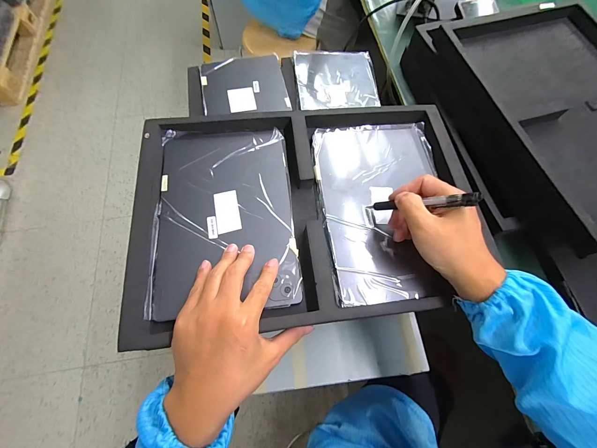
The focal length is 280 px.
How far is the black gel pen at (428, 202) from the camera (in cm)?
31.3
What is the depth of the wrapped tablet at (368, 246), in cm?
37.8
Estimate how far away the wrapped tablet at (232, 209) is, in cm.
35.9
